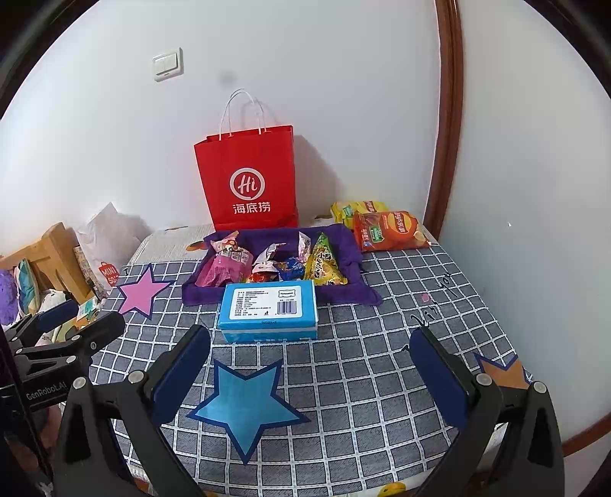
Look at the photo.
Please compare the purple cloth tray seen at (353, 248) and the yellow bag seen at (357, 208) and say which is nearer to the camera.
The purple cloth tray

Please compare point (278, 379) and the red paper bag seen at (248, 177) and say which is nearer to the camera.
Point (278, 379)

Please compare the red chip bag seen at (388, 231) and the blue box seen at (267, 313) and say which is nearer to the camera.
The blue box

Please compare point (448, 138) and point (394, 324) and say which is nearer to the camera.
Point (394, 324)

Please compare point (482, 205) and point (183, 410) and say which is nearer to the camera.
Point (183, 410)

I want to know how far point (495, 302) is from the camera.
49 centimeters

